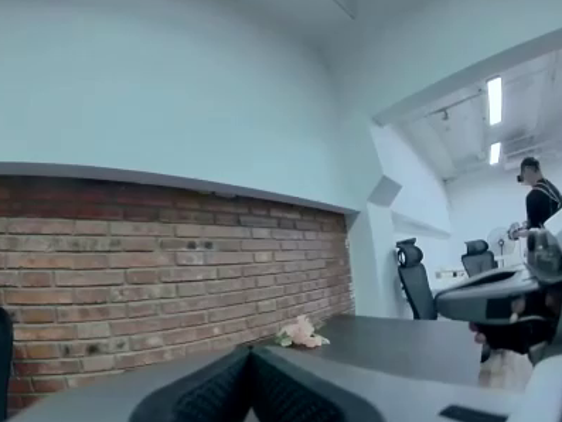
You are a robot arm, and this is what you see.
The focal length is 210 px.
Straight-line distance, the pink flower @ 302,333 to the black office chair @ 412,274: forty-three inches.
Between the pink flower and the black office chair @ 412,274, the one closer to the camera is the pink flower.
